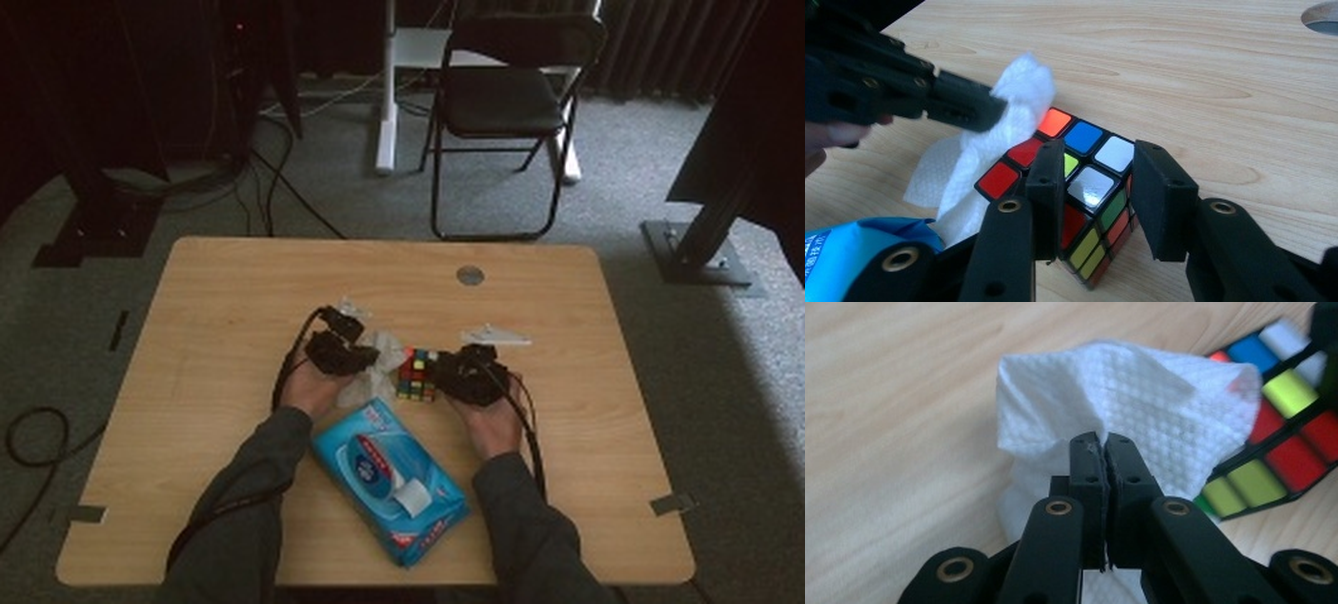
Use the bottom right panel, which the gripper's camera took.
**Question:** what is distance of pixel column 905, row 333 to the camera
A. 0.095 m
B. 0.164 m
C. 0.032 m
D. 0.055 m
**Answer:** B. 0.164 m

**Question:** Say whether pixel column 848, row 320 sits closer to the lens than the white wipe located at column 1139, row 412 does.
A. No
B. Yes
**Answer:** A. No

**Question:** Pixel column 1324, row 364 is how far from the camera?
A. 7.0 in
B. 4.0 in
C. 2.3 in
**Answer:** B. 4.0 in

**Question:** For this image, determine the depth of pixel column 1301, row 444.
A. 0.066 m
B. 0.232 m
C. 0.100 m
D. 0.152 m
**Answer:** C. 0.100 m

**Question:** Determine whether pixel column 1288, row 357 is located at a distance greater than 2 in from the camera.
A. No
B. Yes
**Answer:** B. Yes

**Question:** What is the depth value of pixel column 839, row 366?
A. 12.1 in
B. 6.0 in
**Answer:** B. 6.0 in

